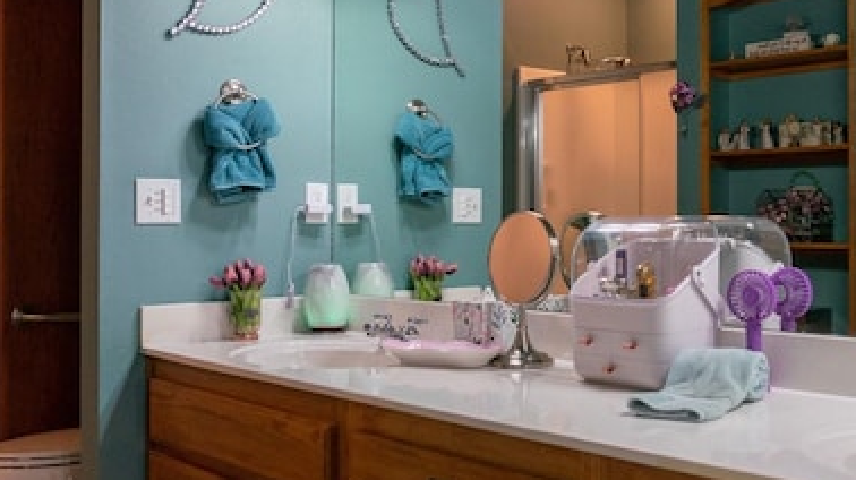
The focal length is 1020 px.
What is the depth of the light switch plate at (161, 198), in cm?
252.0
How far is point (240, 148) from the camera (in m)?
2.62
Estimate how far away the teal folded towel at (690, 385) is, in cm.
160.5
